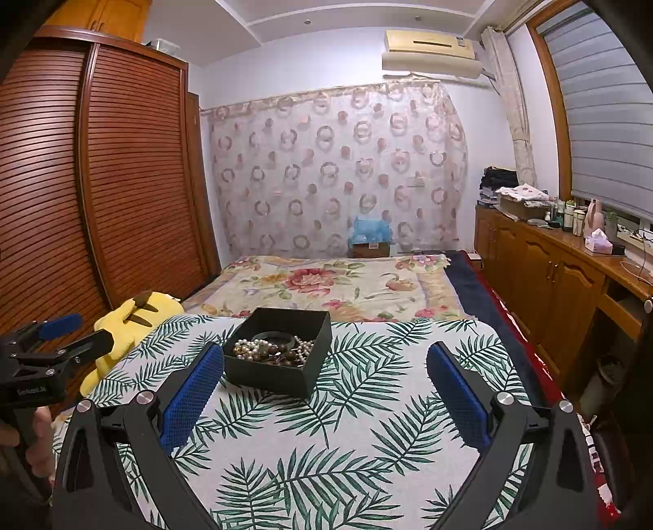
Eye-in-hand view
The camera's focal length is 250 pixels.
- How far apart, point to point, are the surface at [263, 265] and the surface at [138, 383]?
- ~1.2 m
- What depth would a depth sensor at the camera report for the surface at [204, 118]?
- ~1.9 m
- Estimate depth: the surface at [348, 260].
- ~1.5 m
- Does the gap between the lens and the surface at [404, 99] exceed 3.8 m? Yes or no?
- no
